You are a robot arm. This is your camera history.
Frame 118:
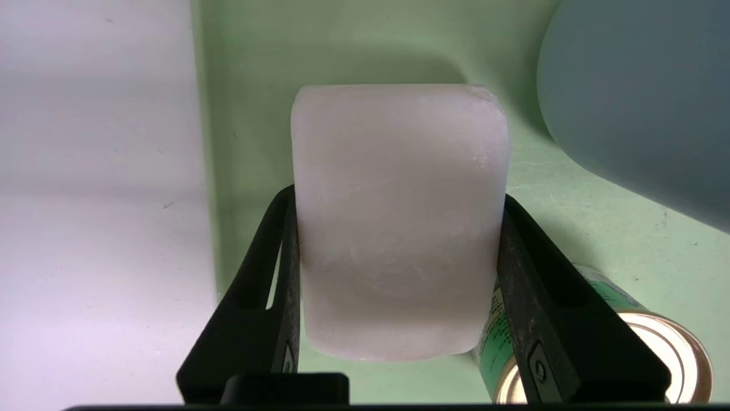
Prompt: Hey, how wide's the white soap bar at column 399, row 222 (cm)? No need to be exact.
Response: 6 centimeters.

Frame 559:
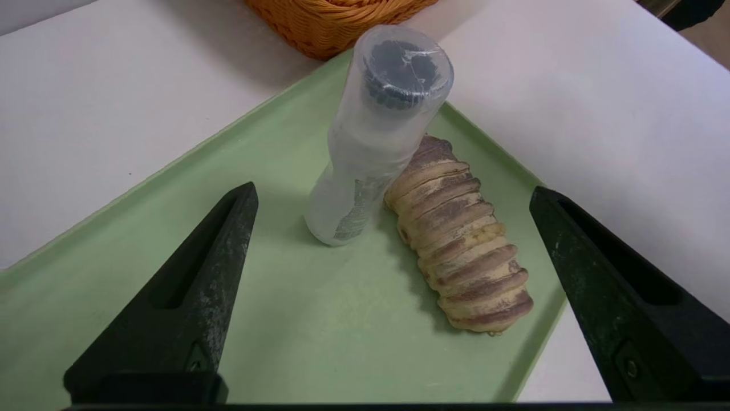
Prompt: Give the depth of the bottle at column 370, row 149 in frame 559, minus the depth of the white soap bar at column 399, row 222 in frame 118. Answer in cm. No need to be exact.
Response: 5 centimeters.

